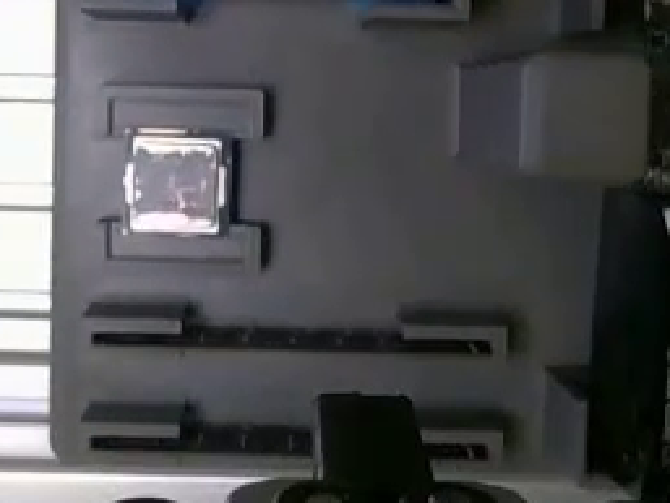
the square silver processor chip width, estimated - 3.5cm.
